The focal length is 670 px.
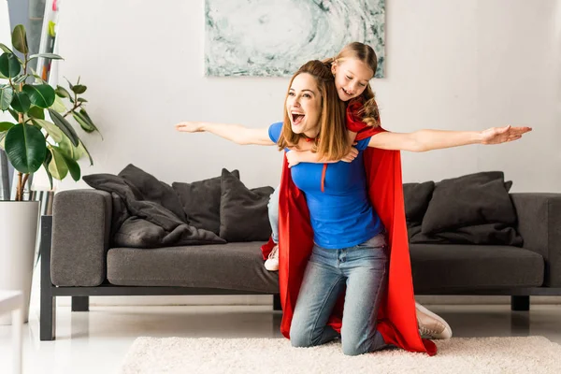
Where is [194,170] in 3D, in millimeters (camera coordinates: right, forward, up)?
(-550, 4316, 105)

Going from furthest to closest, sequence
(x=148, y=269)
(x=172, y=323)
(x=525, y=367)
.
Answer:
(x=172, y=323), (x=148, y=269), (x=525, y=367)

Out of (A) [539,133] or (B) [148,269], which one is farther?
(A) [539,133]

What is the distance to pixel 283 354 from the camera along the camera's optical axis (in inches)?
112

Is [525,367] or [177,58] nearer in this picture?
[525,367]

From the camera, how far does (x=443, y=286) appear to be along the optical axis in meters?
3.25

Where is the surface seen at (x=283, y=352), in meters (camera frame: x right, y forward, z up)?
(0.01, 2.88, -0.71)

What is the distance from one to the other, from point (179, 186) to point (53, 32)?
1520 mm

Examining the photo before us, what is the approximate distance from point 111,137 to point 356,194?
78.0 inches

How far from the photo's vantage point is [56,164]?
3.71 m

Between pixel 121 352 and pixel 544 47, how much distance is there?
128 inches

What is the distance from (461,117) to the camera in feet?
14.4

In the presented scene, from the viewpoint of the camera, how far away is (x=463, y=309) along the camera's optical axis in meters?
4.25

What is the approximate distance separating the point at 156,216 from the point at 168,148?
94cm

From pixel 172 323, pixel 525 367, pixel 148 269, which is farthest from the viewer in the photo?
pixel 172 323

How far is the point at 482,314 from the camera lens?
409cm

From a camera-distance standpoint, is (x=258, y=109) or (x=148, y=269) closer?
(x=148, y=269)

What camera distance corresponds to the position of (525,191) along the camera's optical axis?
4406 mm

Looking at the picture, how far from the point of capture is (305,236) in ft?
9.87

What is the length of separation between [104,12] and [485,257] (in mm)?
2743

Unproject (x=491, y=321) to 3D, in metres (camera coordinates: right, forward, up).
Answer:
(1.21, 3.85, -0.77)

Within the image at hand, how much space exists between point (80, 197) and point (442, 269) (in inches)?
69.7

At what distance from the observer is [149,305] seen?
433cm
